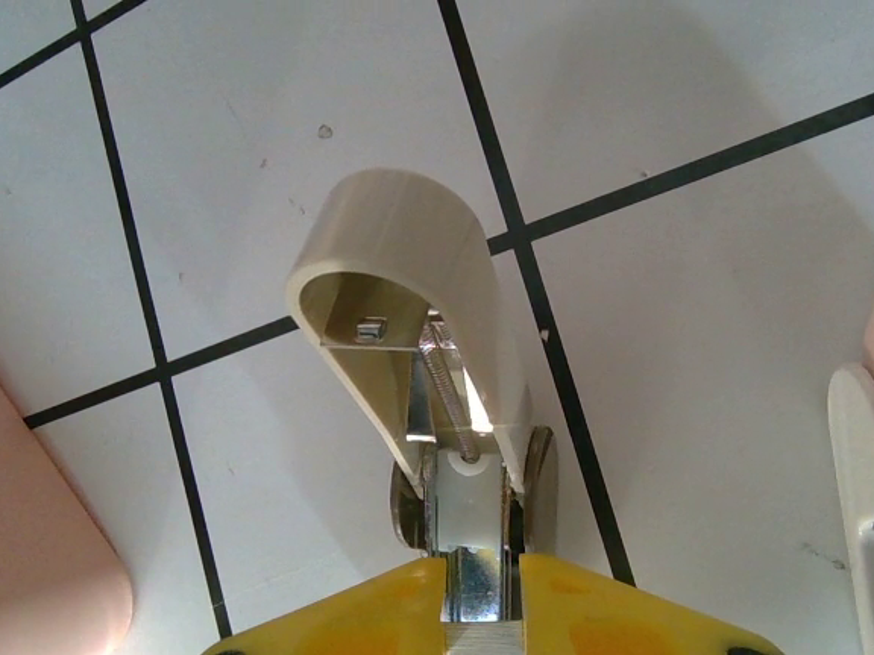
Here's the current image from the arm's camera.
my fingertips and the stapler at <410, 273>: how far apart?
54 mm.
